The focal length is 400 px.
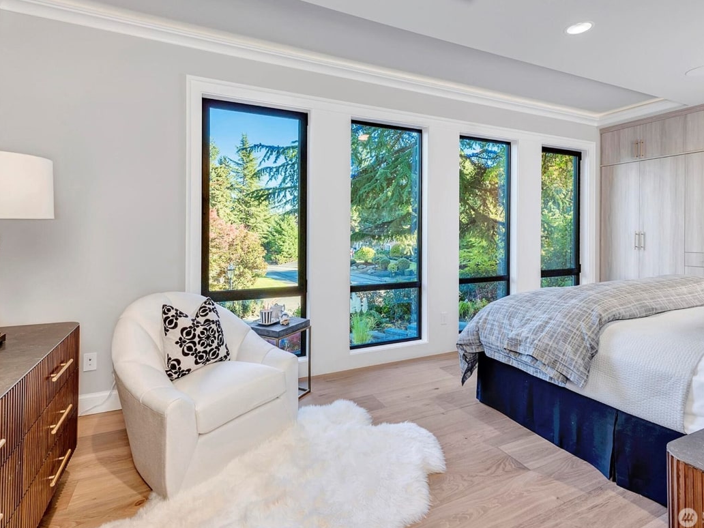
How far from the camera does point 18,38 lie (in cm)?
252

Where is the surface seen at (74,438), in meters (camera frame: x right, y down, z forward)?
(-1.38, 0.87, 2.06)

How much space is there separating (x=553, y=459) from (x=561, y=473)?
13 centimetres

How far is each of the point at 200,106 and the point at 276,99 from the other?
22.5 inches

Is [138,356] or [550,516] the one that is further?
[138,356]

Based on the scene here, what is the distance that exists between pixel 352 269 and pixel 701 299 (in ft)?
8.18

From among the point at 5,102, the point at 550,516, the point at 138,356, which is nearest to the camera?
the point at 550,516

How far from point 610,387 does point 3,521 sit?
7.97ft

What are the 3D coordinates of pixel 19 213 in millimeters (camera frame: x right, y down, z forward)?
(-1350, -206, 1689)

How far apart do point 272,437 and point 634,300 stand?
7.14 ft

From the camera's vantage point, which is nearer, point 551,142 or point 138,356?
point 138,356

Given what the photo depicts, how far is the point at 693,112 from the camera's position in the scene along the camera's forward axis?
394cm

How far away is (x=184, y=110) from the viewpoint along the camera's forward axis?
2.91 m

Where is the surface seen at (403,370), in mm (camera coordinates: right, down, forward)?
(460, 940, 3566)

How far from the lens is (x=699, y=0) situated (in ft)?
7.09

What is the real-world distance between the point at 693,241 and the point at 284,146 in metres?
4.08

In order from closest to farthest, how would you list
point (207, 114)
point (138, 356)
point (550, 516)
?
point (550, 516), point (138, 356), point (207, 114)

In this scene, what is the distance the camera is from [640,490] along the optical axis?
179 centimetres

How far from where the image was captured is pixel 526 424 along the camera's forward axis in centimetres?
245

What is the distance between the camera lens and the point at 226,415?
1937mm

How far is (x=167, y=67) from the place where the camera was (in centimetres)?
286

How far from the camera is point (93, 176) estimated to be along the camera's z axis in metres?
2.69

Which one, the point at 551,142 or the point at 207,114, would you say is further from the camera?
the point at 551,142
